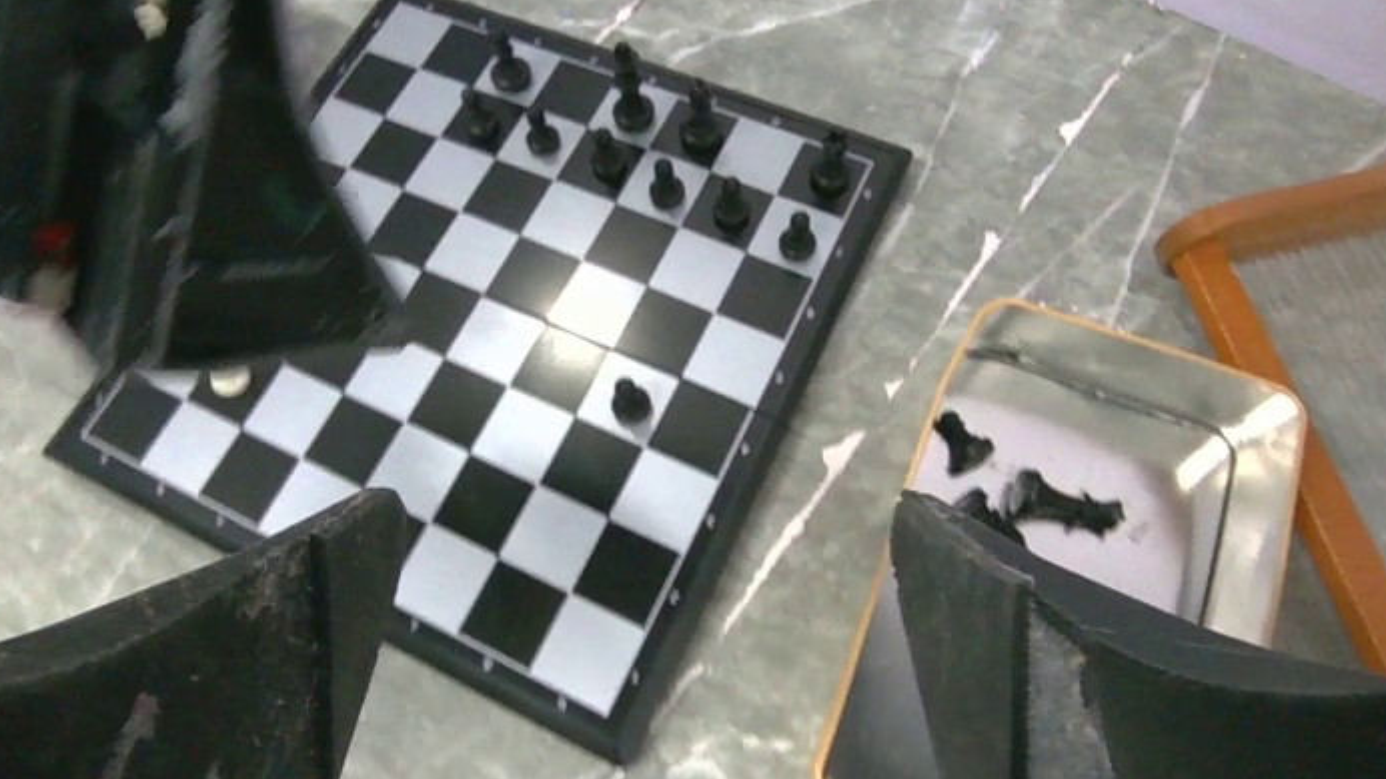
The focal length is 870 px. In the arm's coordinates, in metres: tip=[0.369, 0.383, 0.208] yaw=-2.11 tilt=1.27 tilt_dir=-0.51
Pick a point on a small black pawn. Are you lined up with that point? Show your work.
Small black pawn: at (796, 239)
Spot straight below the gripper: (705, 657)
Offset right in the picture ≈ 0.041 m
Offset up in the picture ≈ 0.167 m
Picture right, in the arm's axes = (cos(yaw), sin(yaw)) = (cos(-2.11), sin(-2.11)) = (-0.513, -0.858)
Picture up, in the arm's axes = (-sin(yaw), cos(yaw)) = (0.858, -0.513)
Move = offset right × picture right + offset up × picture up = 0.041 × (-0.513, -0.858) + 0.167 × (0.858, -0.513) = (0.122, -0.121) m
Target = tip + move = (0.369, 0.383) + (0.122, -0.121) = (0.491, 0.262) m
Length of the move = √(0.122² + (-0.121)²) = 0.172 m
Lined up (within 0.02 m)? 0.172 ≥ 0.02, so no
